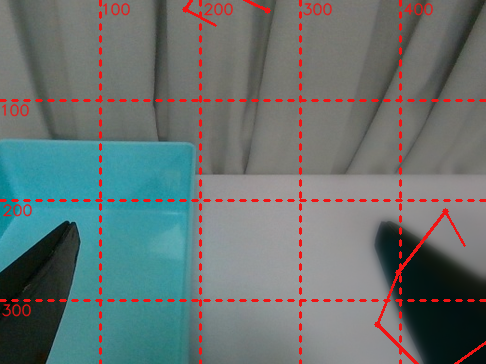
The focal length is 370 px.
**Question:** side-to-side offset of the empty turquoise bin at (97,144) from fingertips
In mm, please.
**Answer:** 114 mm left

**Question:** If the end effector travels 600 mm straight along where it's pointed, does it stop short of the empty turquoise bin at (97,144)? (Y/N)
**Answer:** N

